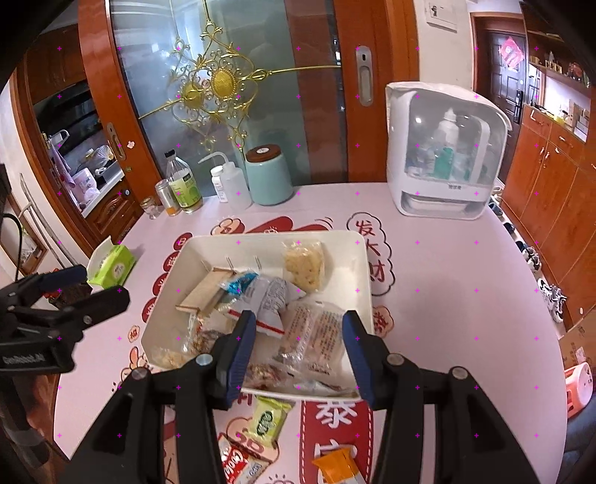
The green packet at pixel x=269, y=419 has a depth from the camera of 23.7 centimetres.
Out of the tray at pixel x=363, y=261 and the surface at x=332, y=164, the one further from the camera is the surface at x=332, y=164.
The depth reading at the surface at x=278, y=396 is 20.1 centimetres.
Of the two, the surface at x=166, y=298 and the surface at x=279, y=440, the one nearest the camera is the surface at x=279, y=440.
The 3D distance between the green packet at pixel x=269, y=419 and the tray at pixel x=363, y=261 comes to 25.7 centimetres.
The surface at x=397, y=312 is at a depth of 33.3 centimetres.
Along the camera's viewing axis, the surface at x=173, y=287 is 34.0 centimetres out.
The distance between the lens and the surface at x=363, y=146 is 54.1 centimetres.
